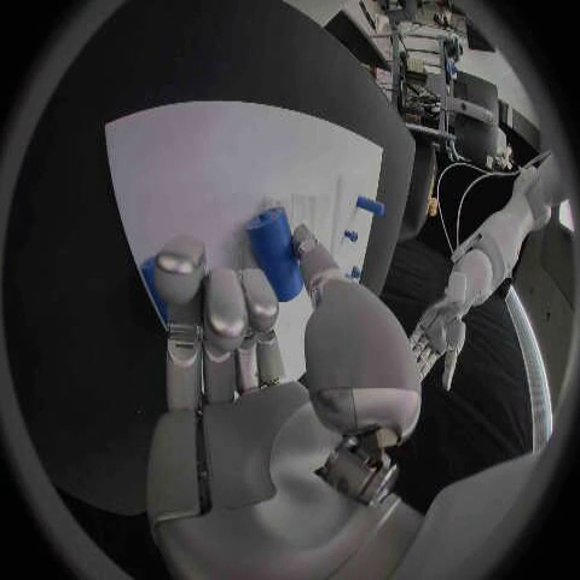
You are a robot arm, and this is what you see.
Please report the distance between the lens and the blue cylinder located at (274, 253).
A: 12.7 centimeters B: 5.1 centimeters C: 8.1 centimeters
A: 12.7 centimeters
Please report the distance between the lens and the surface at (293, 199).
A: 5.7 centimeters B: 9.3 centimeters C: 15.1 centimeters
C: 15.1 centimeters
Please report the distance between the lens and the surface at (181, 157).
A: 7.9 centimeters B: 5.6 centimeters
A: 7.9 centimeters
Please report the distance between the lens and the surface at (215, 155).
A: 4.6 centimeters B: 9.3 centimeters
B: 9.3 centimeters
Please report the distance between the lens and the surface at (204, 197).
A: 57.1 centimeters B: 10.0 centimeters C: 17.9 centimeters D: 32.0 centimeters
B: 10.0 centimeters
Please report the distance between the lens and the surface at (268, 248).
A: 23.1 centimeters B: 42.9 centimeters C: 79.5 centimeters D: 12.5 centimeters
D: 12.5 centimeters
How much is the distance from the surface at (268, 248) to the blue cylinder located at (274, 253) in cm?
0.6 centimeters
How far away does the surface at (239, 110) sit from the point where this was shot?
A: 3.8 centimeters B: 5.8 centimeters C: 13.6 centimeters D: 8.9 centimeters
D: 8.9 centimeters
